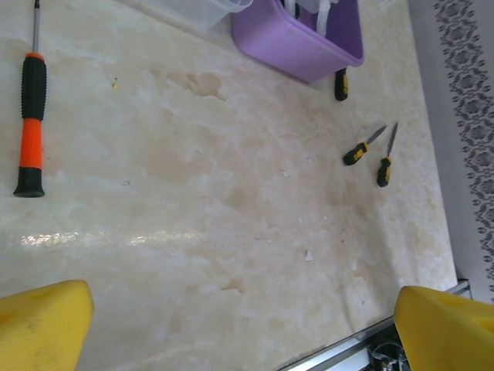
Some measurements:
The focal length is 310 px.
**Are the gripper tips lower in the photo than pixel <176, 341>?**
No.

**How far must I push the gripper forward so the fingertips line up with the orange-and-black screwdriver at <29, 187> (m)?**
Around 0.092 metres to go.

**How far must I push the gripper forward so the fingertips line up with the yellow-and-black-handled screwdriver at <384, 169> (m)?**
Around 0.371 metres to go.

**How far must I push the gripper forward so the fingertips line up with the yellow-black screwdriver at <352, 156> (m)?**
Around 0.326 metres to go.

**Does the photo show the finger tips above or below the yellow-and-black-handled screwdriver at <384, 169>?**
In the photo, the finger tips are below the yellow-and-black-handled screwdriver at <384, 169>.

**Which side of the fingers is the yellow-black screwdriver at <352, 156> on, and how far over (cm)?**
Maybe 14.9 centimetres to the right.

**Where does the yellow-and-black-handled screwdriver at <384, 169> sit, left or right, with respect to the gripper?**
Right, that's it.

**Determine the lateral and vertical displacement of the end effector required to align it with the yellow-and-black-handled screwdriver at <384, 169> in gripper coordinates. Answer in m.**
The gripper should go 0.221 metres to the right and 0.110 metres down.

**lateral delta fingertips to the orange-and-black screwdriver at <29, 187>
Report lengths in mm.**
From here, 129 millimetres to the left.

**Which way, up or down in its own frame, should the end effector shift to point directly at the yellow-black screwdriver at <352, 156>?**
In the gripper's own frame, the vertical direction toward the yellow-black screwdriver at <352, 156> is down.

